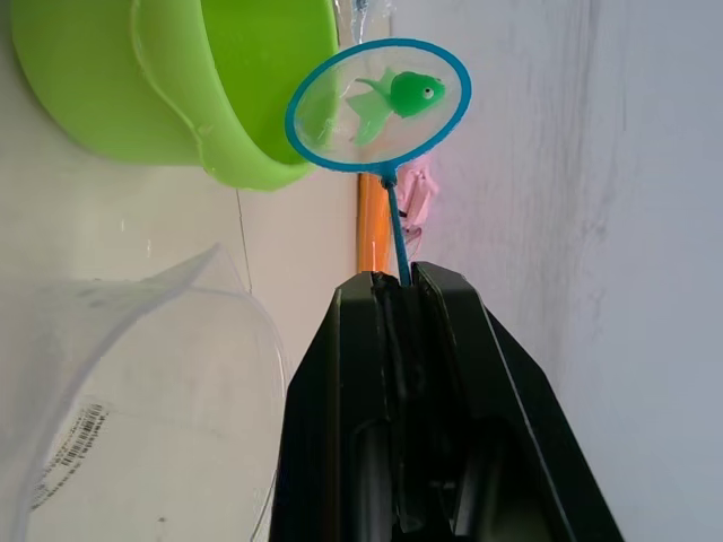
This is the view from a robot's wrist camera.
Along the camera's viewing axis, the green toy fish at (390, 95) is 18 centimetres out.
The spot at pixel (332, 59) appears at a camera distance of 18 centimetres.
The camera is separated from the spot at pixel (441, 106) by 17 centimetres.
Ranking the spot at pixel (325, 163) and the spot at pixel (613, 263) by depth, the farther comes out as the spot at pixel (613, 263).
